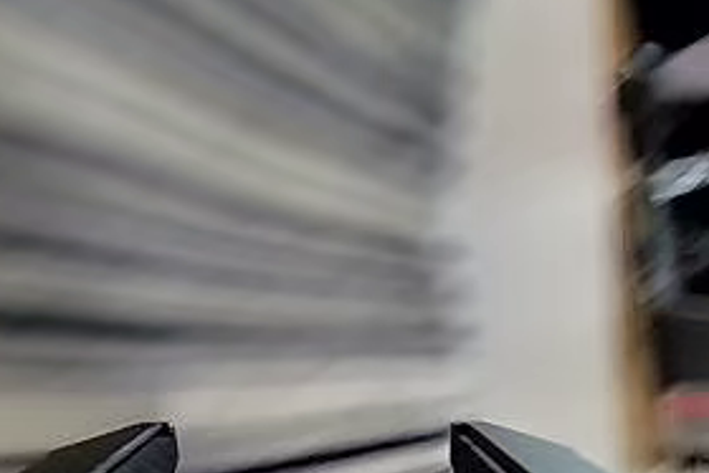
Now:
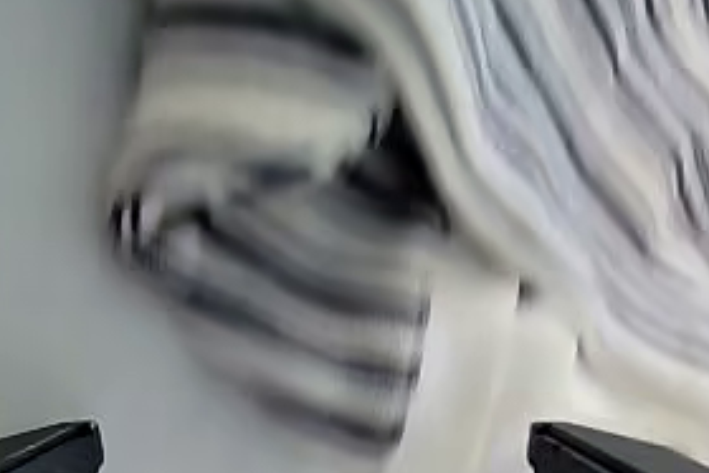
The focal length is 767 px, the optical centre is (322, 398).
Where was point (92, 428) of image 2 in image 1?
on the gripper
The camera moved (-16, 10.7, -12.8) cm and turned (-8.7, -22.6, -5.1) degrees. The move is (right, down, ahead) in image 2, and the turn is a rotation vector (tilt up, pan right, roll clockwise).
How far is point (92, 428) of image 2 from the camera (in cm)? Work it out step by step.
Same point in image 1: it moves with the camera, so can't triangulate
Depth by eye ≈ 9.7 cm
